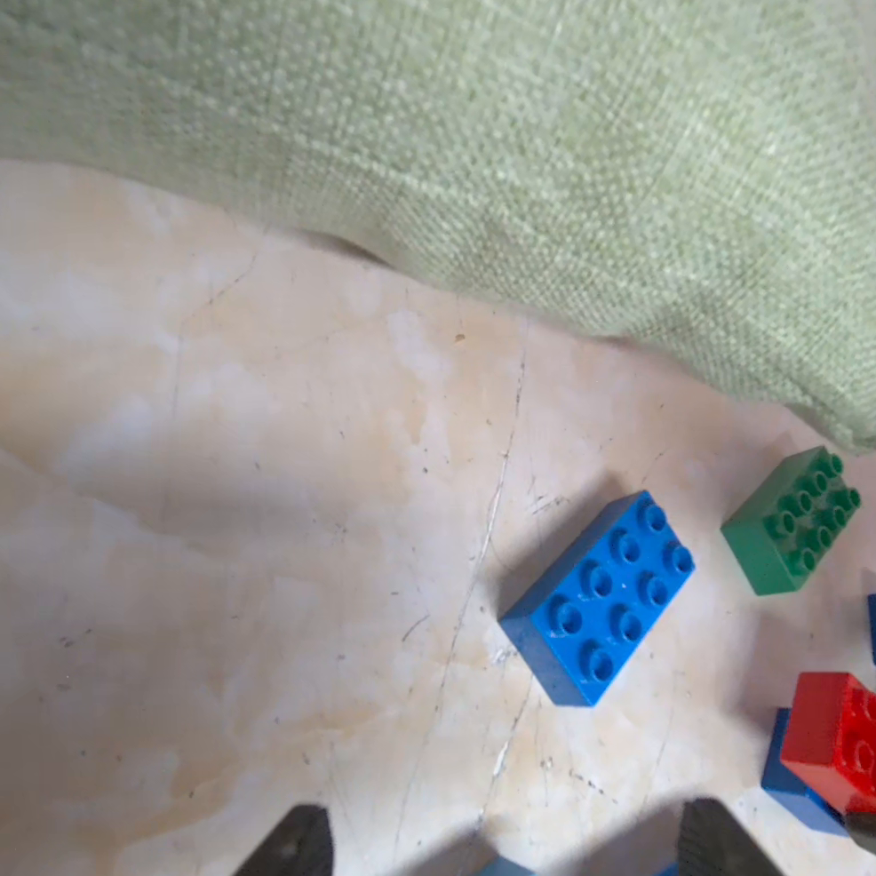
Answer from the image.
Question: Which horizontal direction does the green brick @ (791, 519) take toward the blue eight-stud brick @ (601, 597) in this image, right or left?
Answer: left

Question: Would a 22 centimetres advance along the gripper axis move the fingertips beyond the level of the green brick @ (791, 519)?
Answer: yes

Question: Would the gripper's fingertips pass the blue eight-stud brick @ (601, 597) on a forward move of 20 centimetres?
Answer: yes

